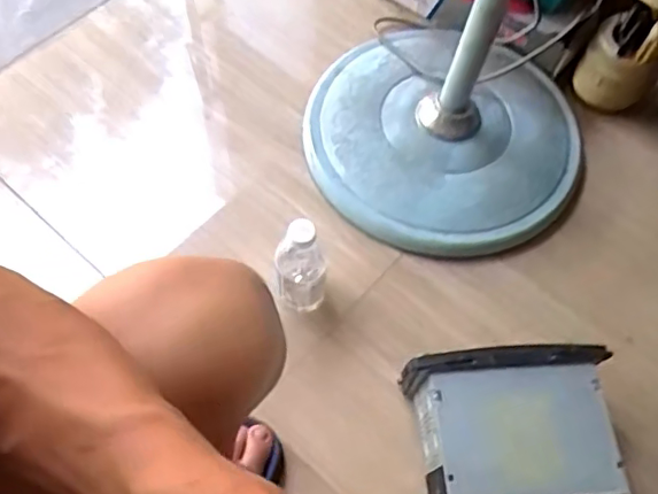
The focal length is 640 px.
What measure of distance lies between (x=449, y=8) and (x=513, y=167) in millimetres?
296

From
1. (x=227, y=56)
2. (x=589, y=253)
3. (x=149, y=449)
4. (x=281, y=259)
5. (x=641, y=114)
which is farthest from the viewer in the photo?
(x=227, y=56)

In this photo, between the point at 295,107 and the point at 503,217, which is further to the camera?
the point at 295,107

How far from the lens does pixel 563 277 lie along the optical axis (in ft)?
2.829

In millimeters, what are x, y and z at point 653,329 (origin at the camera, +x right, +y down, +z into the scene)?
(412, 105, 835)

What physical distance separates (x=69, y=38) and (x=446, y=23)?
0.578 m

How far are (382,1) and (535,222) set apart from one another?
0.450 m

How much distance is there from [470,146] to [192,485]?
749 millimetres

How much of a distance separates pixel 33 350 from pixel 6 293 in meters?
0.039

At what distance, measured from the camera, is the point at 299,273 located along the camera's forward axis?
2.669 feet

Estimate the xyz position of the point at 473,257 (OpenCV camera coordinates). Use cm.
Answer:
(19.1, 1.5, 86.1)

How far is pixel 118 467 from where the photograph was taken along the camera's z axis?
0.727ft

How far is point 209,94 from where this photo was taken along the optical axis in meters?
1.022

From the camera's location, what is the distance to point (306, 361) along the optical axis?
78.3cm

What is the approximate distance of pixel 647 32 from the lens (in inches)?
34.11

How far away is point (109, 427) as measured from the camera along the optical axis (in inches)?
8.97

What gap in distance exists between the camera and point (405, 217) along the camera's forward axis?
0.859 m

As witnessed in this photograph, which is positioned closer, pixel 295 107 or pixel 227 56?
pixel 295 107

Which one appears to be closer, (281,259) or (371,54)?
(281,259)

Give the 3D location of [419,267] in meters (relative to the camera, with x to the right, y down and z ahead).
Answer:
(0.119, 0.027, 0.858)

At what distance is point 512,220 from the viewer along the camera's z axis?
86.7cm

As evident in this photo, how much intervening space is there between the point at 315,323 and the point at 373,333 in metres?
0.076

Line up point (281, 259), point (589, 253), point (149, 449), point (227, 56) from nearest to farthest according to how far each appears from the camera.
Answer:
1. point (149, 449)
2. point (281, 259)
3. point (589, 253)
4. point (227, 56)
